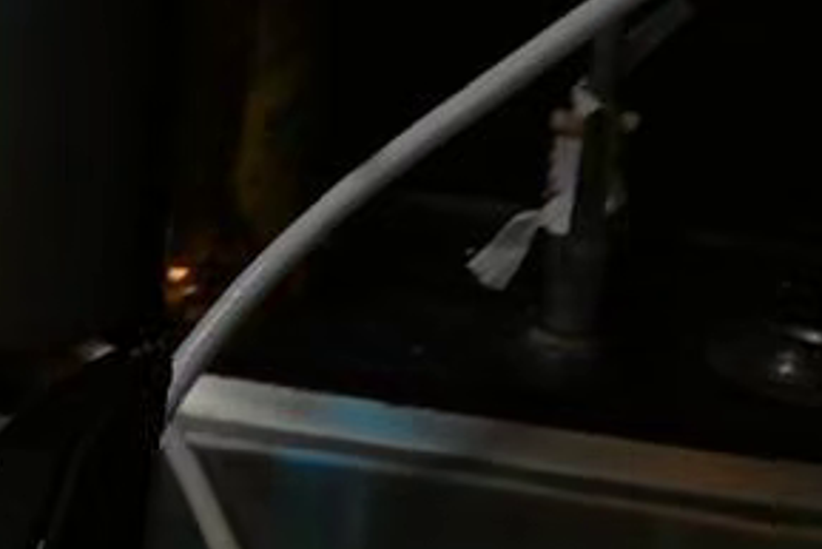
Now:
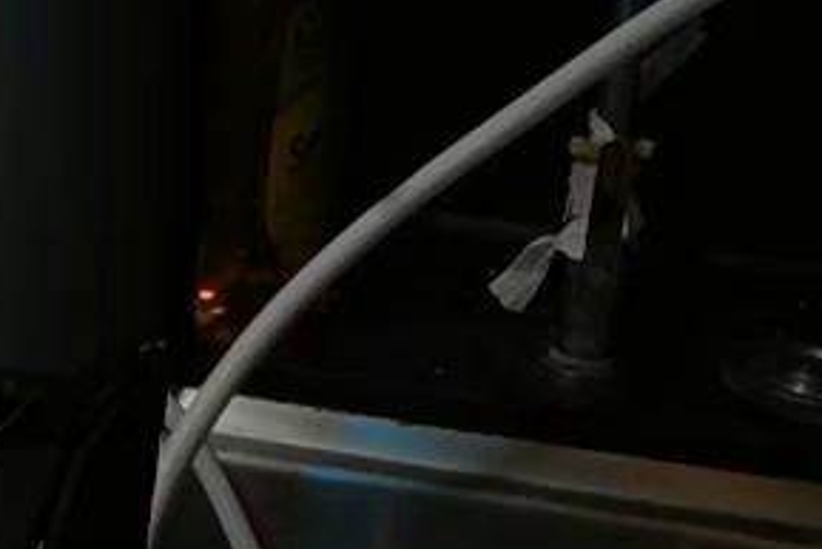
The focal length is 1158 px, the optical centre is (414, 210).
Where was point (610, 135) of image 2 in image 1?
[595, 104]
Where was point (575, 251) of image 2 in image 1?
[560, 226]
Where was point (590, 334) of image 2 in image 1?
[573, 310]
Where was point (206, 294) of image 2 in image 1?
[177, 273]
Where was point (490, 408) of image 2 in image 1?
[470, 388]
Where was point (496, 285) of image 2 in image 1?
[476, 263]
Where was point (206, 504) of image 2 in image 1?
[175, 488]
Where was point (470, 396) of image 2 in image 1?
[450, 376]
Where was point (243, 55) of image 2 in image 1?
[217, 22]
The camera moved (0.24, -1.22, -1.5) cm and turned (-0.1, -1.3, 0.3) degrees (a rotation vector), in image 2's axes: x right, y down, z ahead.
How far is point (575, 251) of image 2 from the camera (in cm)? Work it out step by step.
In image 1: (560, 226)
Lens distortion: small
Corrected for the turn = (560, 226) rotated by (0.1, 1.3, -0.3) degrees = (587, 223)
Parallax in y = 223 − 251 = -28 px
Pixels from centre = 223 − 210 = 13 px
Depth = (focal length × move down − pixels from centre × move ahead) ÷ parallax = (1158 × (-1.22) − 13 × (-1.5)) ÷ (-28) = (-1412.76 − (-19.5)) ÷ (-28) = -1393.26 ÷ (-28) = 49.8 cm
